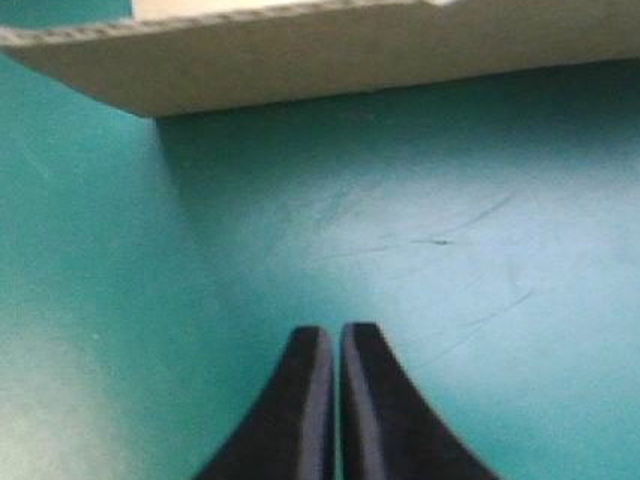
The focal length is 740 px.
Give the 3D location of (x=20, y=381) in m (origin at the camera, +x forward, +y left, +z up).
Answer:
(0.193, 0.076, -0.036)

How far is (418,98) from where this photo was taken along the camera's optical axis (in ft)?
0.647

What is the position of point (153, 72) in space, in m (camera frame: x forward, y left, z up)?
(0.143, 0.032, 0.033)

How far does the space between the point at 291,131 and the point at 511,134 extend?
0.059m

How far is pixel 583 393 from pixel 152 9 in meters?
0.152

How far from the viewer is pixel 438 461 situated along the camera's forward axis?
0.080m

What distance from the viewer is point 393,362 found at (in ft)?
0.337

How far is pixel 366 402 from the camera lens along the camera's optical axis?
92 mm

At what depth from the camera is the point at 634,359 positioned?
0.193 m

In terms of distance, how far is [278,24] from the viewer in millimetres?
123

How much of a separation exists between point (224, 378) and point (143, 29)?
103 millimetres

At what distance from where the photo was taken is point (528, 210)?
0.195 meters

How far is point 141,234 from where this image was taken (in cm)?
19.5

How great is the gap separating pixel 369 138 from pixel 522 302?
0.058 meters

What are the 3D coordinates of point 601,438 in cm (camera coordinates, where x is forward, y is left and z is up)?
(19.2, -7.1, -5.0)

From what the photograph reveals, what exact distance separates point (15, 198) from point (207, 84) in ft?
0.233

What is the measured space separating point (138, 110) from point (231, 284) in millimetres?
50

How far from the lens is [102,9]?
199 millimetres
